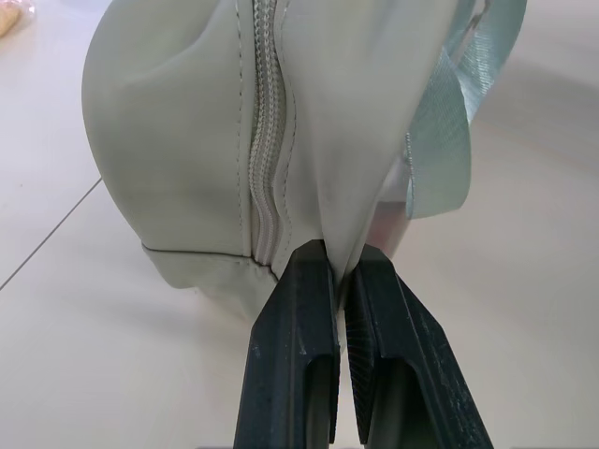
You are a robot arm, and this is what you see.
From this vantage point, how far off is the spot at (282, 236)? 4.7 inches
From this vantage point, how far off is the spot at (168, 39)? 3.9 inches
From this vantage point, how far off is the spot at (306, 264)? 2.9 inches
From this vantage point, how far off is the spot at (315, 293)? 2.7 inches
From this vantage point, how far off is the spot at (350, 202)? 3.0 inches
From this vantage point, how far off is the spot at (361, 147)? 2.9 inches
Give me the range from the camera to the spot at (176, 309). 8.4 inches
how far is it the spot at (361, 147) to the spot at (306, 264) 1.0 inches
